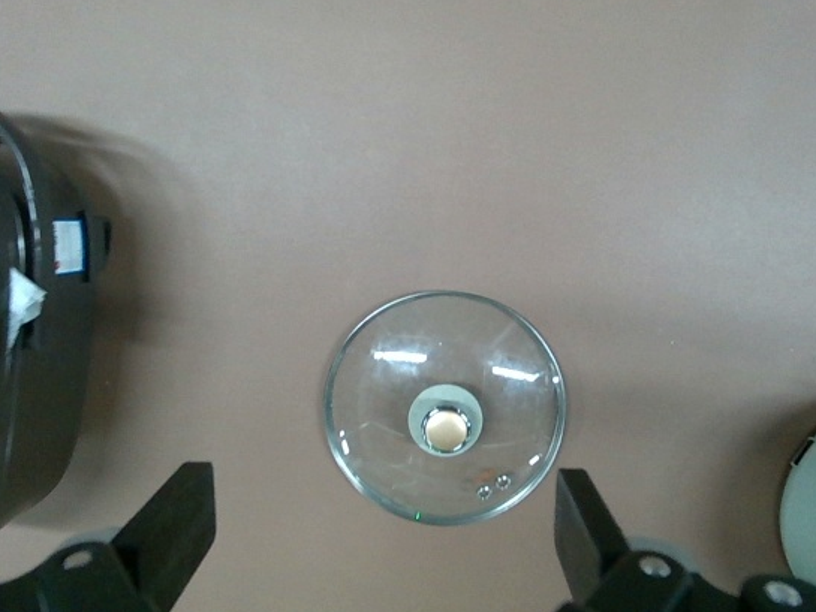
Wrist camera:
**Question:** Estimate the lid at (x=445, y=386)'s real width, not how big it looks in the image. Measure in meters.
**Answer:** 0.240 meters

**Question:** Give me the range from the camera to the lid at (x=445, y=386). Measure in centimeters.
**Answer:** 55.1 centimeters

